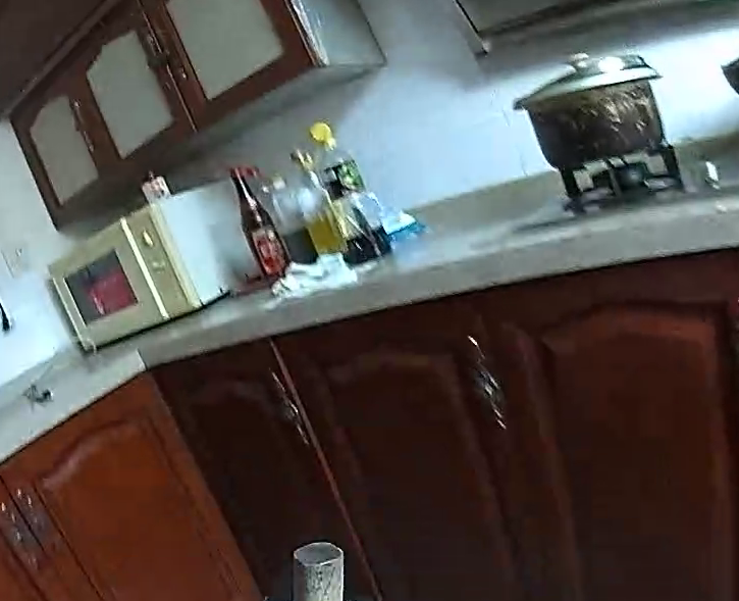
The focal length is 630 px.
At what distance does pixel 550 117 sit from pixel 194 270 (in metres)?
0.92

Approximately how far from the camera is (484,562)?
41.35 inches

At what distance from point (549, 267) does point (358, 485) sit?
1.883 ft

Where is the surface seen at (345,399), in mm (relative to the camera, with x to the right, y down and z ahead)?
(-42, 172, 1085)

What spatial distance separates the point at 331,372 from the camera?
3.540 feet

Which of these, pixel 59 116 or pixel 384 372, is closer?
pixel 384 372

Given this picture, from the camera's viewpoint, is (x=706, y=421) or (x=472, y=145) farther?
(x=472, y=145)

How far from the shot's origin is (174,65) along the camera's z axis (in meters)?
1.36

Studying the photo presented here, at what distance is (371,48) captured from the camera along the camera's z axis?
137.9 centimetres

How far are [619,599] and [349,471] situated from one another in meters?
0.55

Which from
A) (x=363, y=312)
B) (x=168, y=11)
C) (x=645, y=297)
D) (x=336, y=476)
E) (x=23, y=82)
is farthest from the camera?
(x=23, y=82)

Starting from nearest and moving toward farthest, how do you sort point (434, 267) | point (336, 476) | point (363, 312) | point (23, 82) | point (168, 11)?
1. point (434, 267)
2. point (363, 312)
3. point (336, 476)
4. point (168, 11)
5. point (23, 82)

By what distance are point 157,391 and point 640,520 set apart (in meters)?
1.02

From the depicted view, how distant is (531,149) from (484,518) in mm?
789

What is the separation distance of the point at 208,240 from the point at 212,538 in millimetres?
737

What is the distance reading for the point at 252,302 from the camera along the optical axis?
1.22m

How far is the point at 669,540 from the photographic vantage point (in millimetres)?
847

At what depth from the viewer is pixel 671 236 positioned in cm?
71.2

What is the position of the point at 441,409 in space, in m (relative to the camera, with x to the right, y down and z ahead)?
(0.116, 0.172, 0.992)

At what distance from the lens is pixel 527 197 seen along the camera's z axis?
51.02 inches

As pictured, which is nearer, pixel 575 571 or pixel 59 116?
pixel 575 571

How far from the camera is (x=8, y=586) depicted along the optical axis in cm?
94.9

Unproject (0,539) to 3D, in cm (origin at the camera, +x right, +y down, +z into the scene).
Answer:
(-69.1, 41.5, 96.5)
